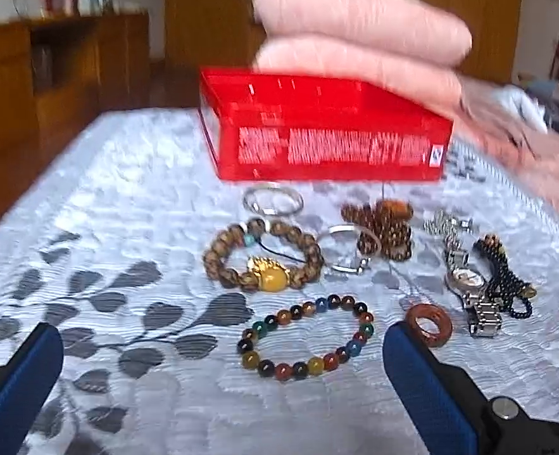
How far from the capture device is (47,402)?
13.2cm

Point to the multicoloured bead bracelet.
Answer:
(306, 338)

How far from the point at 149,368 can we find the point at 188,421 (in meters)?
0.034

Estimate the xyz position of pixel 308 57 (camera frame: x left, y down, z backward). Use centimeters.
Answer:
(-9.4, -48.2, -104.0)

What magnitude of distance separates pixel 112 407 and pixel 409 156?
341 millimetres

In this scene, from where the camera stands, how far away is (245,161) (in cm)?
33.3

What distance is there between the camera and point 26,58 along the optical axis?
1.427 m

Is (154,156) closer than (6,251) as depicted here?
No

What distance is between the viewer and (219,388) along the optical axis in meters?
0.159

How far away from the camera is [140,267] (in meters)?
0.224

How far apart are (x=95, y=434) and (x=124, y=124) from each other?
0.421m

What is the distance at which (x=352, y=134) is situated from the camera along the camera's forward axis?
1.130 ft

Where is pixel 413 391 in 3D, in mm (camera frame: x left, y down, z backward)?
(-36, 43, -92)

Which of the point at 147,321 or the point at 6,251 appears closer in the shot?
the point at 147,321

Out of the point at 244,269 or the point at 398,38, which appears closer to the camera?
the point at 244,269

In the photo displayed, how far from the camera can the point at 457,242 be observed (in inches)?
11.47

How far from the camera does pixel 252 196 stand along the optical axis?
1.059ft

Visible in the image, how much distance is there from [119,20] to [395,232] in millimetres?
2624
